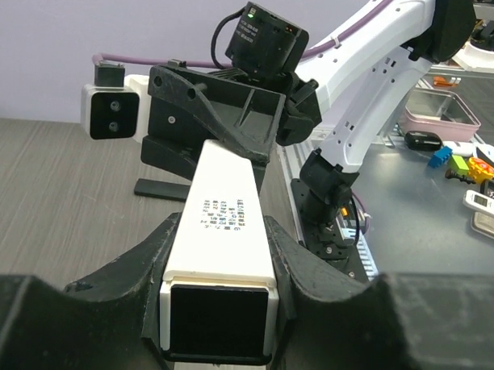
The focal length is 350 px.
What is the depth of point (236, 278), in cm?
8.7
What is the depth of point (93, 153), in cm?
75.5
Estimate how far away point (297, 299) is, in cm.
6.8
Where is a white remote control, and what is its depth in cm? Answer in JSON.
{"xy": [476, 201], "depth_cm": 73.0}
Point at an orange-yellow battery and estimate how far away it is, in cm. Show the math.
Pixel: (481, 172)
Edges: (468, 159), (488, 179)
Span in the image = √((488 - 468)² + (179 - 159)²) = 28 px
Actual span ≈ 6.1 cm
Depth = focal length · actual span / span in the image = 350 · 6.1 / 28 = 76.2 cm
